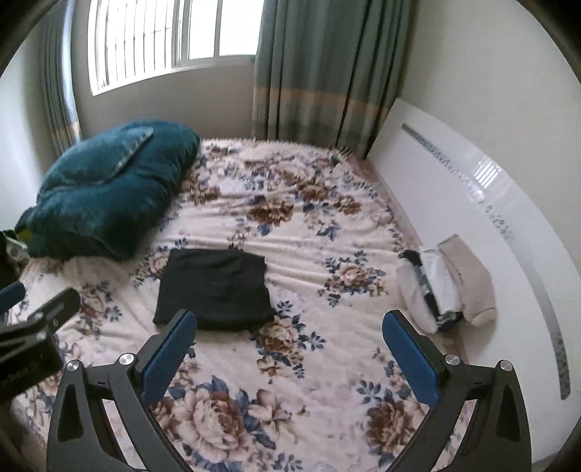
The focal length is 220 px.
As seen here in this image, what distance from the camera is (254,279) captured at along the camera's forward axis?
60.8 cm

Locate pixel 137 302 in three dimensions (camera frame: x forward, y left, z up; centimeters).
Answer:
(52.0, 43.0, -16.2)

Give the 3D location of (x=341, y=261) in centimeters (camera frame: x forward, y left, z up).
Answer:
(70.0, -17.1, -4.7)

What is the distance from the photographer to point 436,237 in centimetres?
75.0

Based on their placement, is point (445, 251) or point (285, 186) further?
point (285, 186)

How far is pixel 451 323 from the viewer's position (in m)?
0.508

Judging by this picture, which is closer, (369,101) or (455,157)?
(455,157)

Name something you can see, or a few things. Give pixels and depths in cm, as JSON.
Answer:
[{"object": "white headboard", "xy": [472, 203], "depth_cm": 58.3}]

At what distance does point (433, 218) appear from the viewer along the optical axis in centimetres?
77.6

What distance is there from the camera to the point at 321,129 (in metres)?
1.328

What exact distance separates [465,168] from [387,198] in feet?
1.445

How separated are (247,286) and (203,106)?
4.183ft

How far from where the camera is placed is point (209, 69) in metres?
1.008

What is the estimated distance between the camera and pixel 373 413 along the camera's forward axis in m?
0.405

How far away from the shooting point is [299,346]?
1.703 feet

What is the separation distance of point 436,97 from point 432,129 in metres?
0.202

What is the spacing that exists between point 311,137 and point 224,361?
1.366 metres

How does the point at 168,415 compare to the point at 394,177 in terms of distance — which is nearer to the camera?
the point at 168,415
